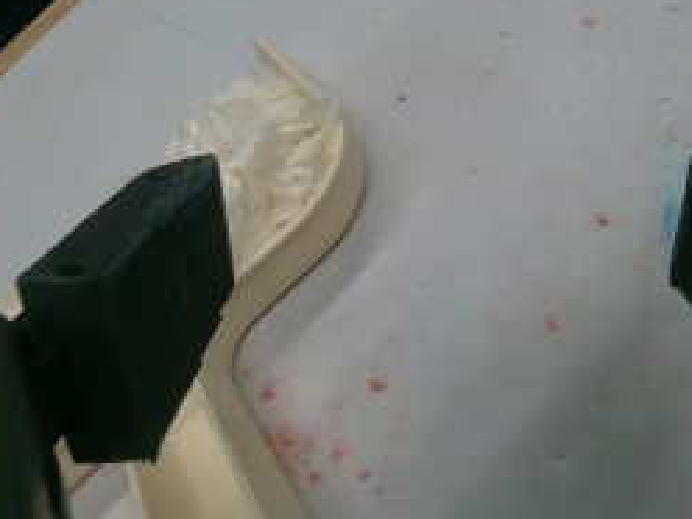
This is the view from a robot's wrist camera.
### How far back from the lens is the point at [411, 166] (inches)? Roughly is fine. Tell me briefly.
7 inches from the camera.

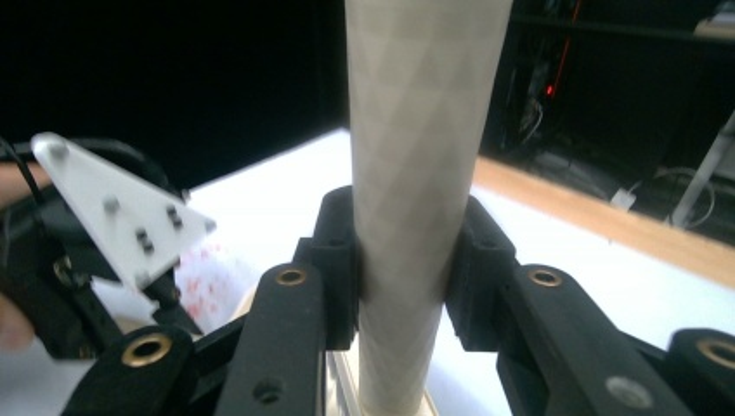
### How far back from the lens is the point at [715, 87] (inches)? Roughly is fine. Tell me briefly.
49 inches from the camera.

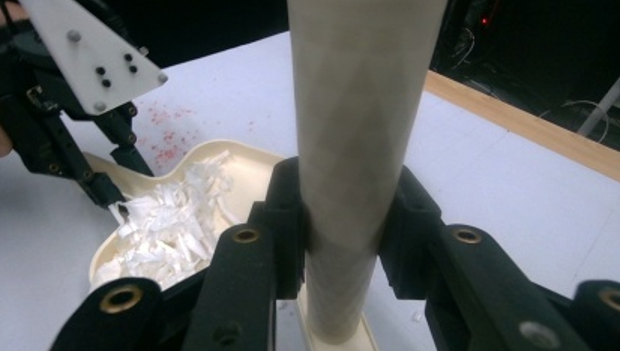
### How far back from the lens is the point at [59, 74] (inches)? Roughly is fine. Tell me briefly.
7 inches from the camera.

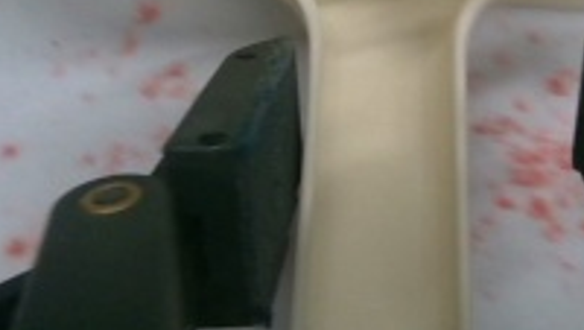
### How far back from the lens is the point at [550, 270] (inches)? Roughly is fine. Tell me briefly.
5 inches from the camera.

